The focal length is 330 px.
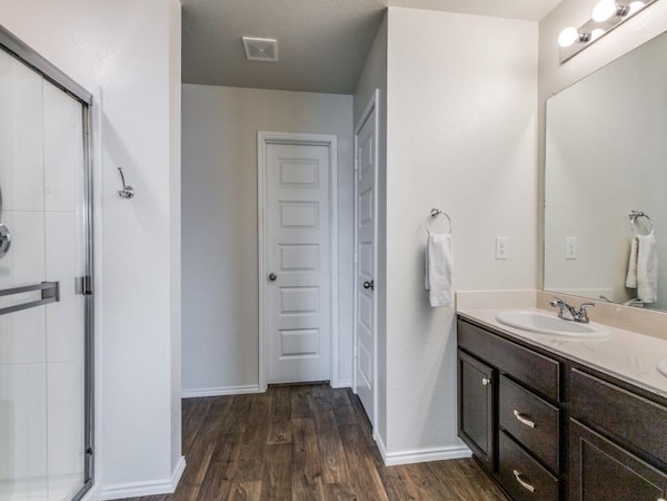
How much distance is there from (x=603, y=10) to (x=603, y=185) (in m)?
0.75

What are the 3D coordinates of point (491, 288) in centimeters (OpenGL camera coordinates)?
(88, -21, -185)

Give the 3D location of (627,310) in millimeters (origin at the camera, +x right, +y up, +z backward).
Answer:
(1241, -252, -1408)

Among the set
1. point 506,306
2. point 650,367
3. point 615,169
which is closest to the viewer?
point 650,367

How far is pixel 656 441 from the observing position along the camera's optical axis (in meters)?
0.82

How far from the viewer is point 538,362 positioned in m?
1.21

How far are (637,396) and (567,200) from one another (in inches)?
44.5

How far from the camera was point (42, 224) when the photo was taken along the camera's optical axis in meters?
1.40

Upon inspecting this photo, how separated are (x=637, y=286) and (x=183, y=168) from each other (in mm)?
2775

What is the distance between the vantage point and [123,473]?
1.53 m

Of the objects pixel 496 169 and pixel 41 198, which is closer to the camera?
pixel 41 198

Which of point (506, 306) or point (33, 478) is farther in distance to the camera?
point (506, 306)

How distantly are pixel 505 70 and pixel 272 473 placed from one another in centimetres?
249

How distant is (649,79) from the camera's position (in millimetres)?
1361

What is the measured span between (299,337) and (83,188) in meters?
1.83

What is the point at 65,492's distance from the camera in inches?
54.5

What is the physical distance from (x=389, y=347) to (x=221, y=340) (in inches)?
56.5

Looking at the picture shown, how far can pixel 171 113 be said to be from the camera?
161 centimetres

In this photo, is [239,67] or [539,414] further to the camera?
[239,67]

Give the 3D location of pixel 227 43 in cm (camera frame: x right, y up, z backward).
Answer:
(-66, 128, -205)

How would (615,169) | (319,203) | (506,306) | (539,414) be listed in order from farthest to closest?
(319,203) > (506,306) > (615,169) > (539,414)

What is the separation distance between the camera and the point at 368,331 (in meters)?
2.19

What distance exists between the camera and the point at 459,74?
181 centimetres
